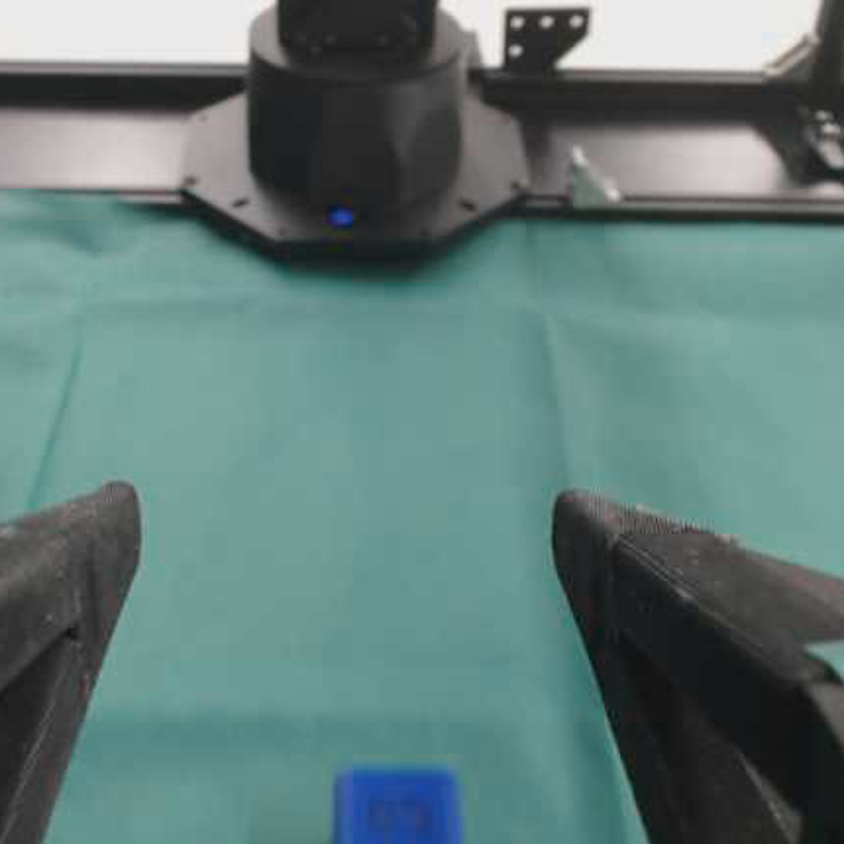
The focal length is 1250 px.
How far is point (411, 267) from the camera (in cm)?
68.7
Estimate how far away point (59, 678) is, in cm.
14.0
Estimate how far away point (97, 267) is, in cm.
68.5
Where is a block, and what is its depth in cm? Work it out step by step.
Location: (399, 825)
Edges: (334, 826), (462, 826)
Size in pixels = 462 - 334 = 128 px
Physical size ≈ 4.0 cm
Depth = focal length · physical size / size in pixels = 1250 · 4.0 / 128 = 39.1 cm
